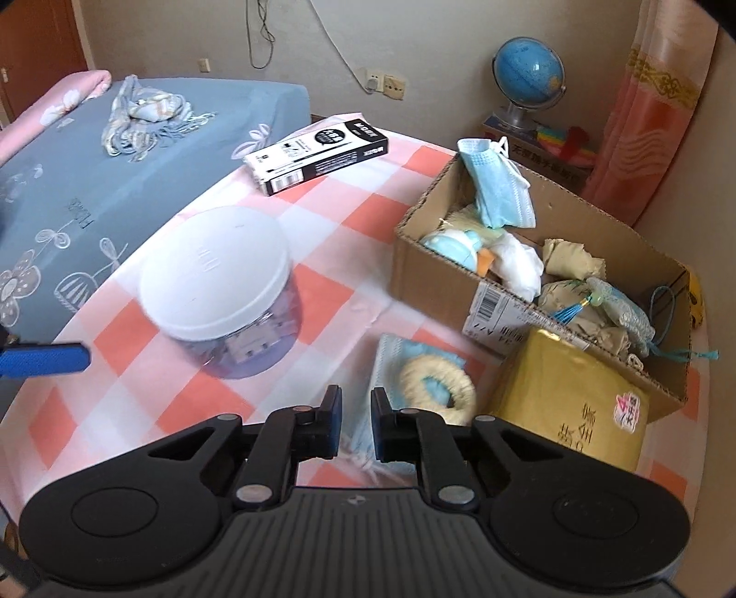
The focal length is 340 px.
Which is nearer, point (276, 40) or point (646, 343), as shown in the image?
point (646, 343)

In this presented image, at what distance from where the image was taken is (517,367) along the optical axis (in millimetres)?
161

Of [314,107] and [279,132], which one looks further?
[314,107]

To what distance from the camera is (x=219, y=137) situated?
622mm

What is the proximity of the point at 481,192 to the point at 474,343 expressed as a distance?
0.377 ft

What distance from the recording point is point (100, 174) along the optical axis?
0.53 metres

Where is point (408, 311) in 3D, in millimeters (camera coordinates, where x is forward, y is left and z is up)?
(246, -38, 2)

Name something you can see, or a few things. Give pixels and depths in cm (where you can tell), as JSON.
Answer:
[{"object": "cardboard box", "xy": [428, 239]}, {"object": "straw-coloured ring", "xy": [437, 382]}, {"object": "yellow tissue pack", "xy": [566, 391], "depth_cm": 14.8}, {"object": "bed", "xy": [199, 161], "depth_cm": 61.3}, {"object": "blue face mask", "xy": [391, 359], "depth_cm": 19.9}, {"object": "white lid", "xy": [216, 272], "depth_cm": 18.2}]

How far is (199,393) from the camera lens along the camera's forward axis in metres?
0.21

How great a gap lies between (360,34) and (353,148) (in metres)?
1.04

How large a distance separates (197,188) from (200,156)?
2.81 inches

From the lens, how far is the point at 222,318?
16.6cm

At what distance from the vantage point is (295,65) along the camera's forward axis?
1.18m

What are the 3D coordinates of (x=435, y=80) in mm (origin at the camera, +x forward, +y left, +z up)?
(963, -275, 812)

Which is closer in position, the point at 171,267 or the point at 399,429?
the point at 399,429

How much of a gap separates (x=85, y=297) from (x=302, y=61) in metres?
1.26

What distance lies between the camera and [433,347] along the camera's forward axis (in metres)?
0.20

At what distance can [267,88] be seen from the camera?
26.44 inches
